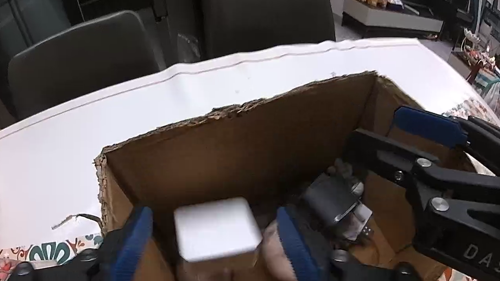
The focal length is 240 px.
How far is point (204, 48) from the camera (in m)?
1.501
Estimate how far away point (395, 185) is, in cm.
18.5
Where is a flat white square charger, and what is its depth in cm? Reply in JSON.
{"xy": [217, 236], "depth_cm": 16.4}
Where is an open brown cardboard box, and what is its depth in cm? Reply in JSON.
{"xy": [249, 131], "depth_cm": 16.5}
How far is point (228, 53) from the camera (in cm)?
62.6
